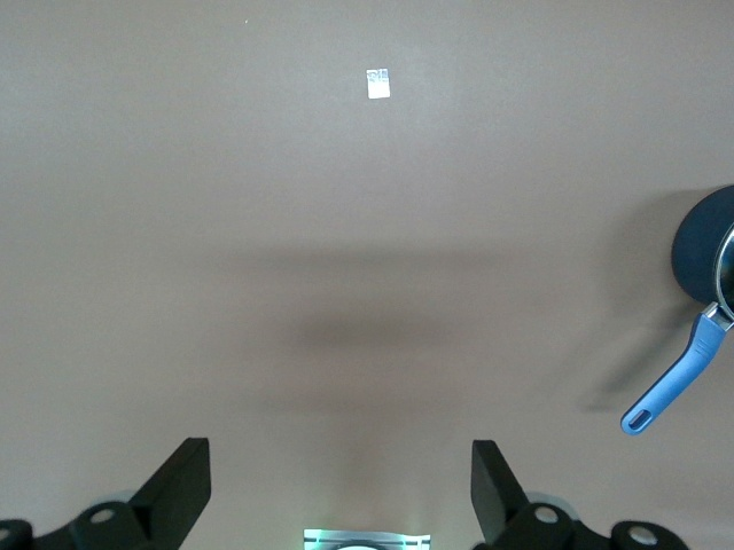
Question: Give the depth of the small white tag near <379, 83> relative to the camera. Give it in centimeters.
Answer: 50.9 centimeters.

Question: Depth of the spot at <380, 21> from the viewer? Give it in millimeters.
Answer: 492 millimeters.

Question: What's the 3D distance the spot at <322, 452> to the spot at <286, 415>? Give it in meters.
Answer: 0.078 meters.

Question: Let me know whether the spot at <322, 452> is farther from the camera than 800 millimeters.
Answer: No.

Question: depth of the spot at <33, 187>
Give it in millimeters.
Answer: 552 millimeters.

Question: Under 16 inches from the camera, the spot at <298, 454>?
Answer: No.

